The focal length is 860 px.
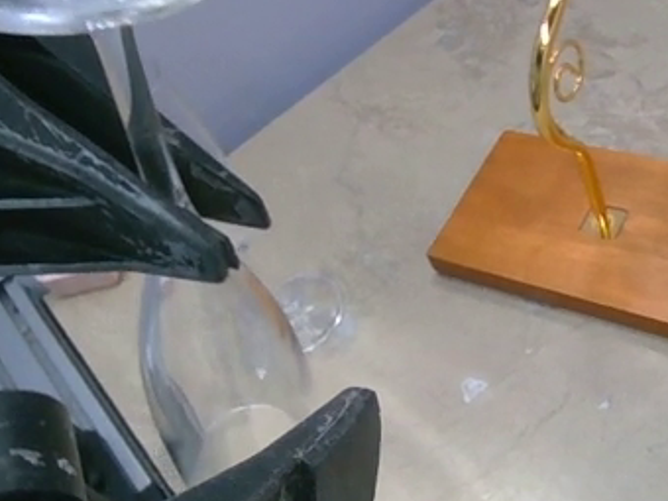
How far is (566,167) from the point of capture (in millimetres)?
575

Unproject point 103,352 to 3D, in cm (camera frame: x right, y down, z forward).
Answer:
(-16.3, 7.6, 67.9)

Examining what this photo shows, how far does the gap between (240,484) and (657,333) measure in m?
0.438

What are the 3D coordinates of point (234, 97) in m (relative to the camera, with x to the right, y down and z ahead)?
(-0.078, -0.129, 0.782)

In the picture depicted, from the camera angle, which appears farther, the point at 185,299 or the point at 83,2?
the point at 185,299

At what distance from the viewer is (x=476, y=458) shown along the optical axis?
49.4 centimetres

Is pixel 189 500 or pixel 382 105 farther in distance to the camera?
pixel 382 105

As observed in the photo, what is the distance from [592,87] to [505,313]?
0.690ft

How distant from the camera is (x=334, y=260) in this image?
64.1 centimetres

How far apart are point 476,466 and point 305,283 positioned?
0.671ft

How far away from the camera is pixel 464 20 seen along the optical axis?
753 mm

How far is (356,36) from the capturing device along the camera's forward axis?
0.809 metres

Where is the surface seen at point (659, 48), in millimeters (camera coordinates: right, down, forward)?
(251, -160, 639)

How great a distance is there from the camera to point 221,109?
78.1cm

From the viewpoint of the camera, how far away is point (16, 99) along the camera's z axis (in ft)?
0.754

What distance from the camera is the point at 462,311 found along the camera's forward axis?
0.564 meters

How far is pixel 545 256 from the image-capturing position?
0.539 m

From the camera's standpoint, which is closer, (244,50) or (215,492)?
(215,492)

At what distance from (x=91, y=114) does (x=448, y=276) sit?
371 mm

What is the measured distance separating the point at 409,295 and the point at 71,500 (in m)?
0.244

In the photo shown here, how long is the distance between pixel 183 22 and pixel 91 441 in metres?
0.330

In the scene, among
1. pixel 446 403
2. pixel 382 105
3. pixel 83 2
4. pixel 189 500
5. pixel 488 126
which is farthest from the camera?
pixel 382 105

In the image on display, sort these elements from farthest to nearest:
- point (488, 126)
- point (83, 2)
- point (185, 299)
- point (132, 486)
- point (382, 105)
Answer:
point (382, 105) > point (488, 126) > point (132, 486) > point (185, 299) > point (83, 2)
